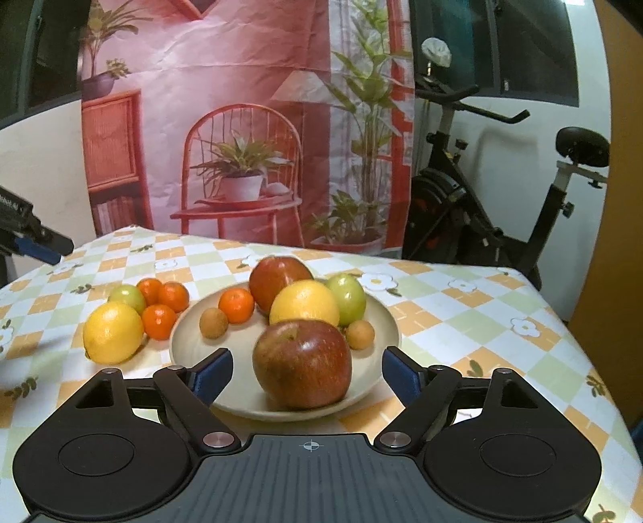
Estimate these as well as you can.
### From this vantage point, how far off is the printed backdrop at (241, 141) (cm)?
Looks like 89.6 cm.

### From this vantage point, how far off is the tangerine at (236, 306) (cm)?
Looks like 28.2 cm.

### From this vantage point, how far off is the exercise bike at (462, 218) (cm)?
Looks like 112.0 cm.

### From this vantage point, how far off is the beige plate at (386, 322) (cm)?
Looks like 26.4 cm.

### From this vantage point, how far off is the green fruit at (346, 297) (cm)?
Looks like 27.0 cm.

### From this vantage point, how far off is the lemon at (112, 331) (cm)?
Looks like 21.6 cm.

